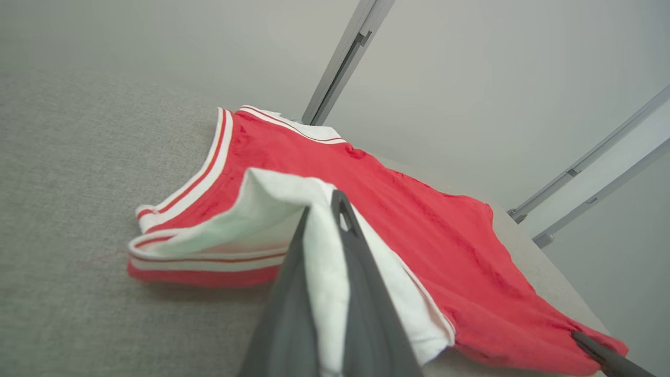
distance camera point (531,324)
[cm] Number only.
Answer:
25.7
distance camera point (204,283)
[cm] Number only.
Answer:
14.7
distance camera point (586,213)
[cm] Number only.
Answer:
94.0
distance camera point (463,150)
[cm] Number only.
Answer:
85.6
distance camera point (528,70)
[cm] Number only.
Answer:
69.2
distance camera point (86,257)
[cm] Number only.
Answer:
13.1
